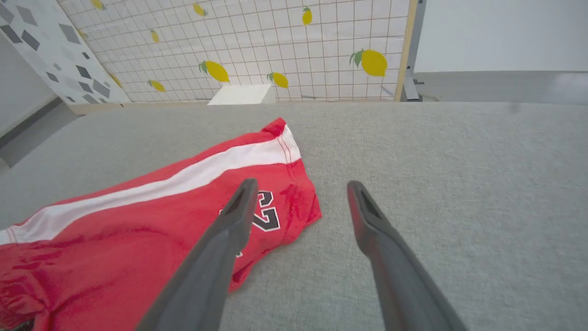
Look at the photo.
<question>Now determine: point (475,87) or point (262,143), which is farther from the camera?</question>
<answer>point (475,87)</answer>
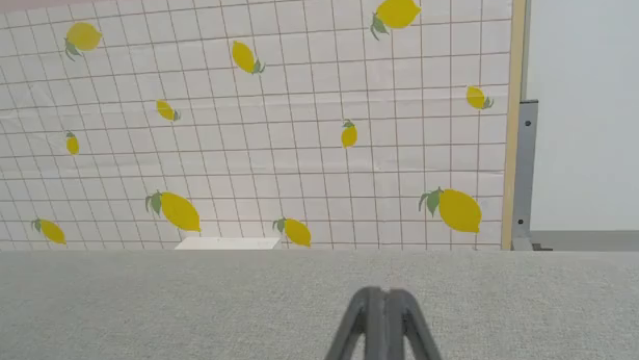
<question>Now determine: point (236,292) or point (571,149), which is farther from the camera?</question>
<answer>point (571,149)</answer>
